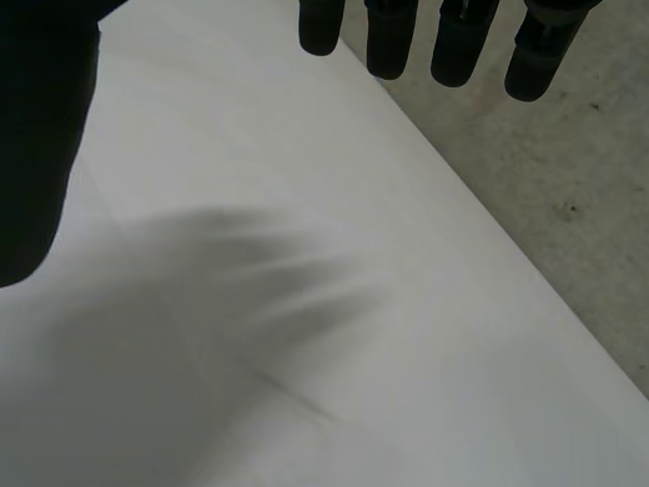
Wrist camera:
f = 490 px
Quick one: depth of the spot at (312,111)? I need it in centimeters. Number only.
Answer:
43.1
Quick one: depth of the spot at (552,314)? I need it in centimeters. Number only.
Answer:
53.3
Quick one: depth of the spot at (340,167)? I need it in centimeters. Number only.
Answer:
38.8
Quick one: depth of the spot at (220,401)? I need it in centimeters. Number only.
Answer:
17.6
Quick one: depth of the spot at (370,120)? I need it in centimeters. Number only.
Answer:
53.7
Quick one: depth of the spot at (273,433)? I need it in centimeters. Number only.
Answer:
18.2
